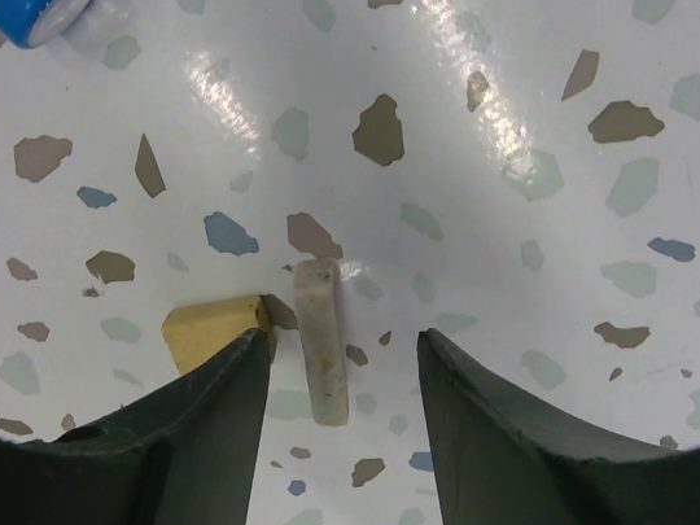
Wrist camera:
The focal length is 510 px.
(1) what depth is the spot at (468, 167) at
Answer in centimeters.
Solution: 15.1 centimeters.
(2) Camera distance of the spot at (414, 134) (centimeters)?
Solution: 14.7 centimeters.
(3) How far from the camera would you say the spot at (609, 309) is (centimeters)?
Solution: 17.2 centimeters.
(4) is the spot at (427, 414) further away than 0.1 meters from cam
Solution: Yes.
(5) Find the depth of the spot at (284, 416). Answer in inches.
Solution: 7.7 inches.
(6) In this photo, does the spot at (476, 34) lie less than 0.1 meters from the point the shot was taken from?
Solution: No.
